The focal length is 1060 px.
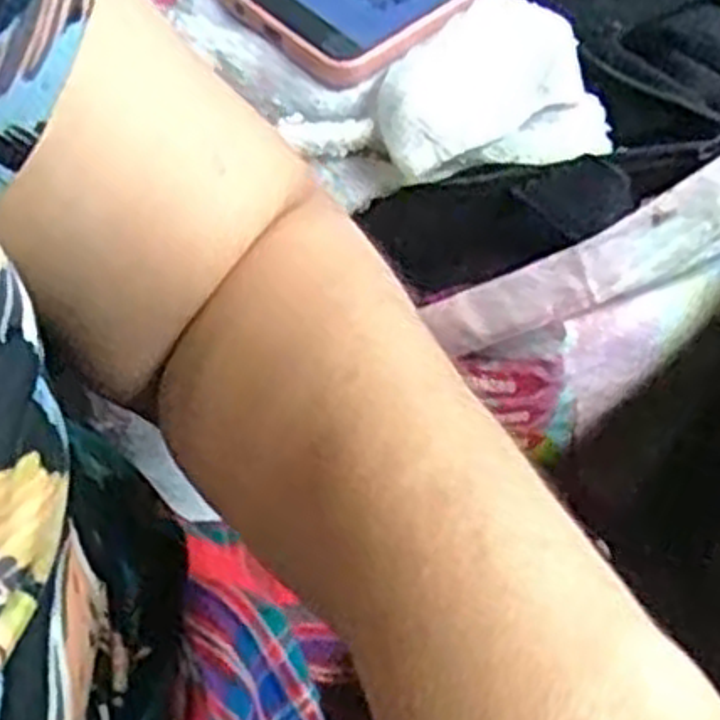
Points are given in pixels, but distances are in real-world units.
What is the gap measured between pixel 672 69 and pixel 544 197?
86 mm

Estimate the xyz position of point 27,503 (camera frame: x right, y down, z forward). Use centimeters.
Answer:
(-7.6, 3.3, 24.0)

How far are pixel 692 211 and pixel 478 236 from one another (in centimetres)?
7.7

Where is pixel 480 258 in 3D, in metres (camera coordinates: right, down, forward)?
(0.043, -0.036, 0.382)

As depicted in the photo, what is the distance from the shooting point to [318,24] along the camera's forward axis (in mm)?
420

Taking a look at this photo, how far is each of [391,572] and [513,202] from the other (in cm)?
21.6

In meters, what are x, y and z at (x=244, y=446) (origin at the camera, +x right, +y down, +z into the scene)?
(-0.029, 0.022, 0.264)

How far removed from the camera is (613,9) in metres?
0.427

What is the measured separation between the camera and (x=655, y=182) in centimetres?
38.0

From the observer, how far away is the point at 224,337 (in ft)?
0.894

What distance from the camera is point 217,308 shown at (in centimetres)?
27.6

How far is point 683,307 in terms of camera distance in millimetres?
421

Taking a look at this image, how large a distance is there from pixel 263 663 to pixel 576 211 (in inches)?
7.56

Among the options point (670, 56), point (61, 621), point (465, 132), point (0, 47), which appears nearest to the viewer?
point (0, 47)

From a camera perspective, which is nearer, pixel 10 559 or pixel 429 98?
pixel 10 559

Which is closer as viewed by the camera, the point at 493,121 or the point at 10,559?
the point at 10,559

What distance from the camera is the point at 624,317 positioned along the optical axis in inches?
16.00

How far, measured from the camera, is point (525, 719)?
0.524 ft

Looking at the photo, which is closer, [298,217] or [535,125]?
[298,217]

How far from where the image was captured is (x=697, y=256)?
404 mm

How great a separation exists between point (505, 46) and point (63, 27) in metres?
0.232

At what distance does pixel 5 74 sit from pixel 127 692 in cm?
17.4

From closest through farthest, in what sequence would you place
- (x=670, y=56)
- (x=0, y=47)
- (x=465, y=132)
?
(x=0, y=47) → (x=465, y=132) → (x=670, y=56)
